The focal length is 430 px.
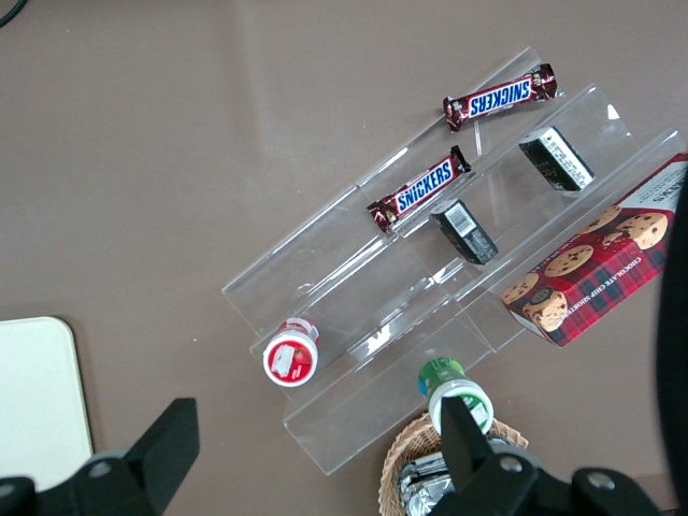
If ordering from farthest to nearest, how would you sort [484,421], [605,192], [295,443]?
[295,443] → [605,192] → [484,421]

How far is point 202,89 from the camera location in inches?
22.33

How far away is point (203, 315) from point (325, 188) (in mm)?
244

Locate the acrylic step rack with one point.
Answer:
(429, 278)

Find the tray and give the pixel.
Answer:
[38,399]

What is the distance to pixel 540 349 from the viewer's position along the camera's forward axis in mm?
607

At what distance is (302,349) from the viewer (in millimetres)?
428

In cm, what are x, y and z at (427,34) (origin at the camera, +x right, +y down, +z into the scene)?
(10.1, -29.1, 56.6)

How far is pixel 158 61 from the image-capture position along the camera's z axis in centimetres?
56.2

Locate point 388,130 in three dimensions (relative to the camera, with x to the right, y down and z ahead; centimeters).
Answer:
(5.1, -16.9, 57.8)

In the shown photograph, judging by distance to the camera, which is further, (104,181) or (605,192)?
(104,181)

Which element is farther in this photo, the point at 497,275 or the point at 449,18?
the point at 449,18

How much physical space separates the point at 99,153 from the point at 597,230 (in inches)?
23.83

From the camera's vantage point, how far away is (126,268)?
58.6 centimetres

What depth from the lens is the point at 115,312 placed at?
0.592 metres

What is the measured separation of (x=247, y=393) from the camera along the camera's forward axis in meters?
0.608

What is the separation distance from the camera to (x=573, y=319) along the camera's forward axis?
363 mm

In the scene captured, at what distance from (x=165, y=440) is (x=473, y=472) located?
81mm

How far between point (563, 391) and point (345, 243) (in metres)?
0.379
